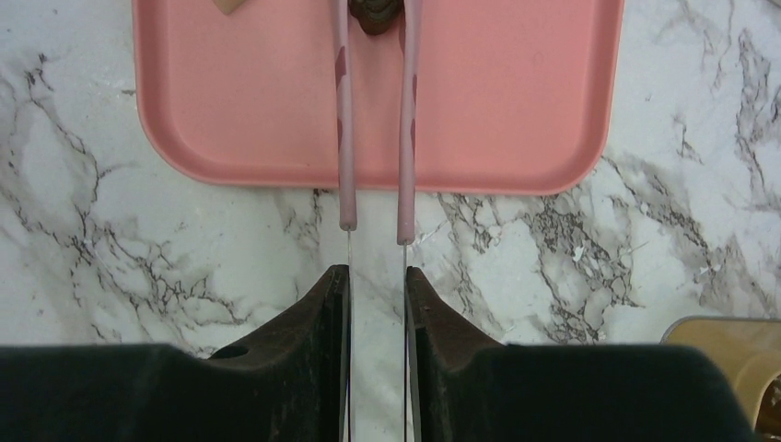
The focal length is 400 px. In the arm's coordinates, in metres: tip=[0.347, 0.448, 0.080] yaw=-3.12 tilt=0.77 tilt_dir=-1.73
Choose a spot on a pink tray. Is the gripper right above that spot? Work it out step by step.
Pink tray: pixel (237, 94)
Spot straight below the gripper: (363, 246)
Gap right in the picture ≈ -0.058 m
Gap up in the picture ≈ 0.074 m
Picture right, in the arm's axes = (cos(yaw), sin(yaw)) = (cos(-3.12), sin(-3.12)) = (-1.000, -0.022)
Picture up, in the arm's axes = (-sin(yaw), cos(yaw)) = (0.022, -1.000)
Move = gap right · picture right + gap up · picture up = -0.058 · (-1.000, -0.022) + 0.074 · (0.022, -1.000) = (0.060, -0.073) m
New position = tip + move = (0.347, 0.448) + (0.060, -0.073) = (0.407, 0.375) m
Distance to move = √(0.060² + (-0.073)²) = 0.094 m
Lined up (within 0.02 m)? 0.094 ≥ 0.02, so no
